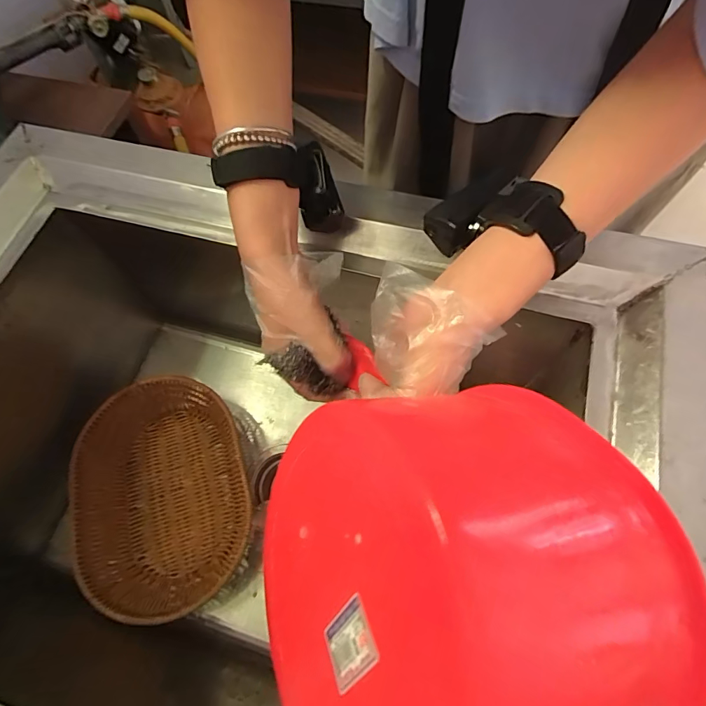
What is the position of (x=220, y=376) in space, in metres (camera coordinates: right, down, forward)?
(-0.198, 0.035, 0.625)

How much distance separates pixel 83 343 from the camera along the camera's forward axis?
1.796ft

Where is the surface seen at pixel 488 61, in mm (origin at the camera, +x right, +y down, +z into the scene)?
(113, -242, 348)

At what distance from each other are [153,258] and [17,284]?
0.193m

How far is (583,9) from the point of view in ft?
0.974

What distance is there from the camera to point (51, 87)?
0.689 meters

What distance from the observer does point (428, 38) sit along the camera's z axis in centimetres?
36.2

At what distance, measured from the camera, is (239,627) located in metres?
0.507

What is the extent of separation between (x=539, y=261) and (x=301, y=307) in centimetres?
15.5

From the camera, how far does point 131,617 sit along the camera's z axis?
45.0cm

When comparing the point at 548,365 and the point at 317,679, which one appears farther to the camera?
the point at 548,365

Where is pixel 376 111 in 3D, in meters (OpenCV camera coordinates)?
(0.027, -0.276, 0.479)

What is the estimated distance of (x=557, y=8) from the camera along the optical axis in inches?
11.94

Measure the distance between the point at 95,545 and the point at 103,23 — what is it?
769 millimetres

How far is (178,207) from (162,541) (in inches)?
15.88

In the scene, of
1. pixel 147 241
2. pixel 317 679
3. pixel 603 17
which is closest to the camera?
pixel 317 679

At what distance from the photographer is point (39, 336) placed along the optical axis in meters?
0.476

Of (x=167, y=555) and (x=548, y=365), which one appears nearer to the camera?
(x=548, y=365)

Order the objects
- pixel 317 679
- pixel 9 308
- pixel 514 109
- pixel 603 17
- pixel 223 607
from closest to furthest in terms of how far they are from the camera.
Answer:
pixel 317 679 < pixel 603 17 < pixel 514 109 < pixel 9 308 < pixel 223 607

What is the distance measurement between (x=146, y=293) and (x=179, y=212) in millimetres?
230

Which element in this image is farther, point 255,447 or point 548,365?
point 255,447

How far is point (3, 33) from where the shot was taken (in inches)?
26.04

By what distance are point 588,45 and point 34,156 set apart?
530 millimetres
